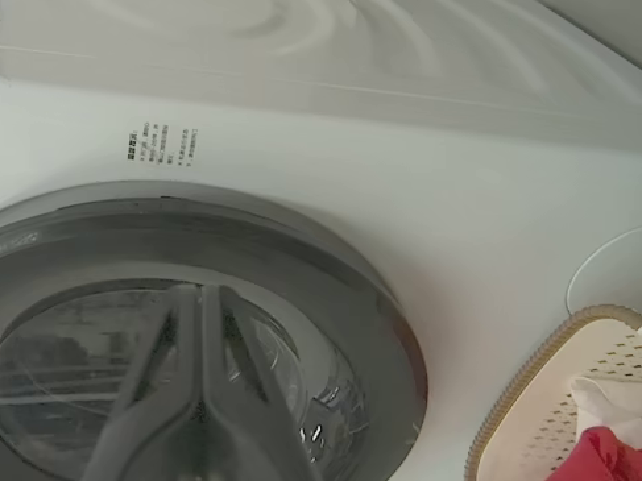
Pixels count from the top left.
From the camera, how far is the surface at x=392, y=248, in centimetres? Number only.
51.4
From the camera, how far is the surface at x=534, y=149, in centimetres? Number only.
48.1
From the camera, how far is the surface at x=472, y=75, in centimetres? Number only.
53.4
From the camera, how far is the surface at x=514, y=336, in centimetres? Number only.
60.0
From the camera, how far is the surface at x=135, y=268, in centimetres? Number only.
44.6
